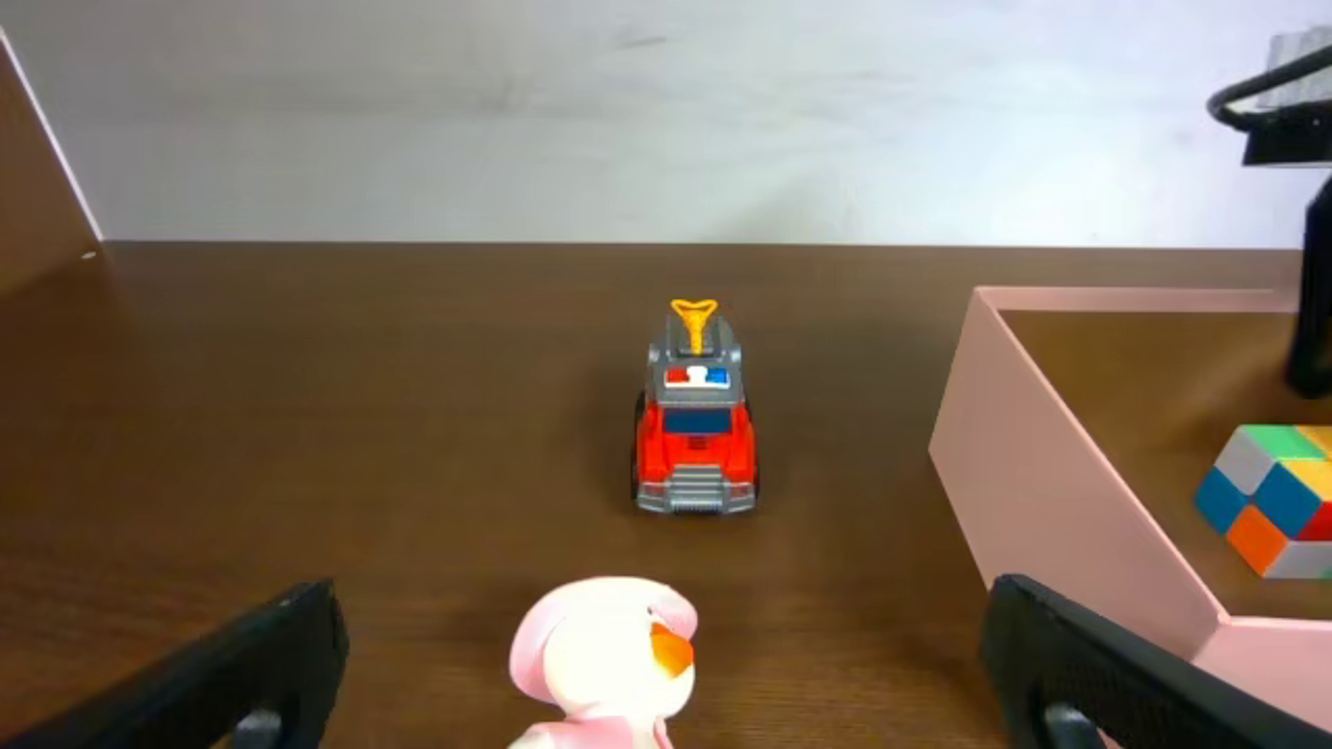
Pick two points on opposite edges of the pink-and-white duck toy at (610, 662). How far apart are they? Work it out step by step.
Physical span ~ 6.9 cm
Opposite edges: (508, 662), (694, 662)
Span in pixels = 694 - 508 = 186 px
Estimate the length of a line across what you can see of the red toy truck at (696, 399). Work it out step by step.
Physical span ~ 10.9 cm
Opposite edges: (696, 300), (696, 510)
Span in pixels = 510 - 300 = 210 px
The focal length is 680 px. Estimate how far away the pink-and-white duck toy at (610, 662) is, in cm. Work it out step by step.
Distance from the camera = focal length * physical span / span in pixels = 680 * 6.9 / 186 = 25.2 cm
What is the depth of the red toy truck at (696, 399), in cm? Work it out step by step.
Distance from the camera = focal length * physical span / span in pixels = 680 * 10.9 / 210 = 35.3 cm
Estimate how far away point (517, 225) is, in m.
0.626
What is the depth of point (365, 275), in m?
0.576
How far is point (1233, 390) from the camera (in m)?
0.348
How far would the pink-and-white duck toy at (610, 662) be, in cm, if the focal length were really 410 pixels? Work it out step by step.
Distance from the camera = focal length * physical span / span in pixels = 410 * 6.9 / 186 = 15.2 cm
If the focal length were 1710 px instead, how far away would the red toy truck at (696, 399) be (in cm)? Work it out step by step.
Distance from the camera = focal length * physical span / span in pixels = 1710 * 10.9 / 210 = 88.8 cm
